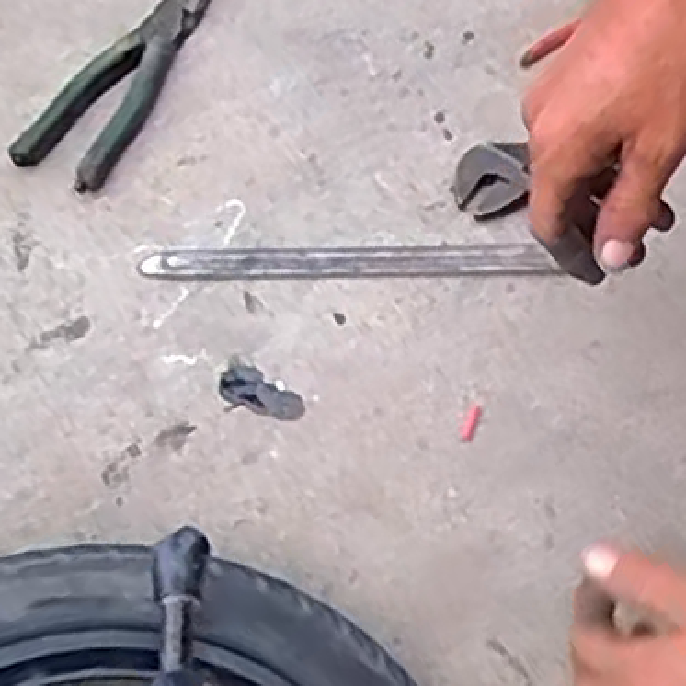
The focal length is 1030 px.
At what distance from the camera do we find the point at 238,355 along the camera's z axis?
24.57 inches

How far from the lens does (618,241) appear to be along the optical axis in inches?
17.78

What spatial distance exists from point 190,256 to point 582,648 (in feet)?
1.128

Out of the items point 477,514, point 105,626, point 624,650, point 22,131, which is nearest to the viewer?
point 624,650

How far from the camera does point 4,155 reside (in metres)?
0.691

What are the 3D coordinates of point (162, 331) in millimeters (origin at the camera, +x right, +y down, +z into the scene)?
(-105, -5, 635)

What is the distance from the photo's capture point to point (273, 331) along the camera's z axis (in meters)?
0.629

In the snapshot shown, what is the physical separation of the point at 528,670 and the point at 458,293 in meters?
0.228

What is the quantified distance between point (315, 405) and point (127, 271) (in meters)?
0.148

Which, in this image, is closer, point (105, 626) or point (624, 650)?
point (624, 650)

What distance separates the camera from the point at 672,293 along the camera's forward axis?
0.615 metres

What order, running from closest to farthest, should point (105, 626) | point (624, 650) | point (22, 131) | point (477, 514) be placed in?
1. point (624, 650)
2. point (105, 626)
3. point (477, 514)
4. point (22, 131)

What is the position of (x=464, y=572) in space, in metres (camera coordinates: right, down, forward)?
(0.067, 0.127, 0.557)

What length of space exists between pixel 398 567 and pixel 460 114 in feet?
1.003

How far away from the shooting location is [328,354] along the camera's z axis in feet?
2.031

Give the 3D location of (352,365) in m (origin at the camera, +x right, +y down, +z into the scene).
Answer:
(0.007, 0.014, 0.614)

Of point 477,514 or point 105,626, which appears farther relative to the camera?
point 477,514

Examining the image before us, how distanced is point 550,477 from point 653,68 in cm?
25.3

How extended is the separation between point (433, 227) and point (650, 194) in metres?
0.229

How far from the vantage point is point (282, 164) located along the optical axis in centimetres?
68.5

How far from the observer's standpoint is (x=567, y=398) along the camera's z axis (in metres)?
0.595

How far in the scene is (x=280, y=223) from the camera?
0.663 metres

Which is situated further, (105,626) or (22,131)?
(22,131)
